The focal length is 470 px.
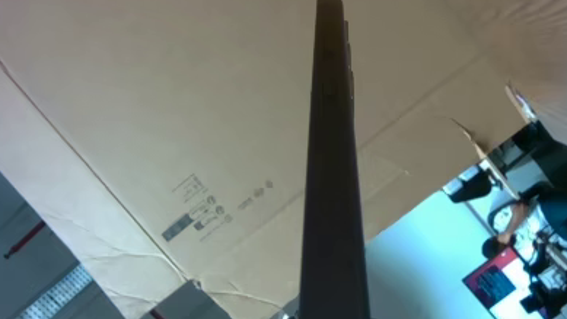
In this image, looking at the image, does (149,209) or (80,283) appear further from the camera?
(80,283)

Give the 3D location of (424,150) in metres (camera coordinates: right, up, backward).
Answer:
(0.252, 0.016, -0.817)

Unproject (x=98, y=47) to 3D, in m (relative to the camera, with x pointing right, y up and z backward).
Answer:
(-0.309, 0.190, -0.854)

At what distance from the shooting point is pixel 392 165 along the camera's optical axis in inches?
32.63

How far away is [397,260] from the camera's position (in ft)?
12.086

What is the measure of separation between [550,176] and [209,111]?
339.9cm

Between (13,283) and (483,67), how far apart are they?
318.2 centimetres

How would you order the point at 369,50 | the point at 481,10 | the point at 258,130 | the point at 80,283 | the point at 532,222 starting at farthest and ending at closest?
1. the point at 532,222
2. the point at 80,283
3. the point at 258,130
4. the point at 369,50
5. the point at 481,10

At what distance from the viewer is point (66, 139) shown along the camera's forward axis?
898 millimetres

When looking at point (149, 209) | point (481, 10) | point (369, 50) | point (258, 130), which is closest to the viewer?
point (481, 10)

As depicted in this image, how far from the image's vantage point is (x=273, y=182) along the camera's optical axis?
859 millimetres

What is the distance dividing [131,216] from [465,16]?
676mm

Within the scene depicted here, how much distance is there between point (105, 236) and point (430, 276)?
10.275 ft

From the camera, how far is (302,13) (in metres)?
0.792

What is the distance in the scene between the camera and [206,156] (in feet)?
2.836

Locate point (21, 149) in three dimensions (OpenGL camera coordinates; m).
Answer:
(-0.464, 0.018, -0.916)

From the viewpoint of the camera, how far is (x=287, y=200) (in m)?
0.863

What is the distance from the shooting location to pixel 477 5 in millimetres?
603

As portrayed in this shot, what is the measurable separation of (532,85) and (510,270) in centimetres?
239.6

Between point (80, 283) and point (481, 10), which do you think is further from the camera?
point (80, 283)

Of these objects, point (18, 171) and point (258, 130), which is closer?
point (258, 130)

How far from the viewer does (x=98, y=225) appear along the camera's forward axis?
92.4 cm

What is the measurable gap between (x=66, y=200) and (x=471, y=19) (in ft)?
2.529
